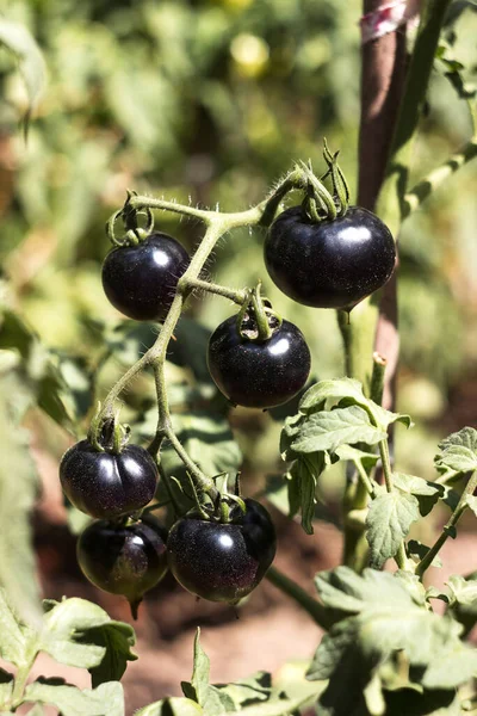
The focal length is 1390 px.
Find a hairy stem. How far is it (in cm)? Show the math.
Location: (177, 306)
Edges: (172, 499), (296, 167)
Size in pixels = √((296 − 172)² + (499 − 167)²) = 354 px
True size ≈ 13.1 cm
Depth = focal length × true size / size in pixels = 1390 × 13.1 / 354 = 51.4 cm
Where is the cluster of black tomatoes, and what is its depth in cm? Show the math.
Location: (242, 378)
Edges: (117, 593), (353, 207)
Size in pixels = √((353 − 117)² + (593 − 207)²) = 452 px
True size ≈ 16.8 cm
Depth = focal length × true size / size in pixels = 1390 × 16.8 / 452 = 51.7 cm
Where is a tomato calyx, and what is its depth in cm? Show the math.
Location: (321, 193)
Edges: (323, 220), (326, 141)
Size in pixels = √((326 − 323)² + (220 − 141)²) = 79 px
True size ≈ 2.9 cm
Depth = focal length × true size / size in pixels = 1390 × 2.9 / 79 = 51.0 cm
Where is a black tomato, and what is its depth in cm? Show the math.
Location: (329, 257)
Edges: (265, 257), (395, 258)
Size in pixels = √((395 − 265)² + (258 − 257)²) = 130 px
True size ≈ 4.8 cm
Depth = focal length × true size / size in pixels = 1390 × 4.8 / 130 = 51.3 cm
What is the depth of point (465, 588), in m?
0.503
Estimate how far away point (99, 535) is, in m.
0.548
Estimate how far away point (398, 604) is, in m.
0.461
